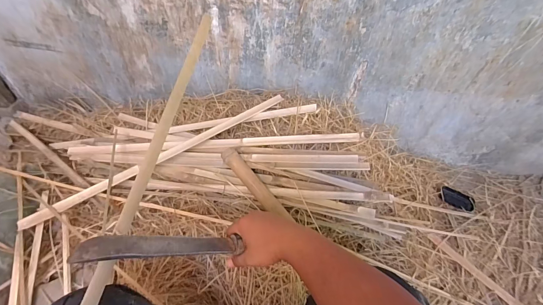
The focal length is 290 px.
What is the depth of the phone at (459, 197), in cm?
95.9
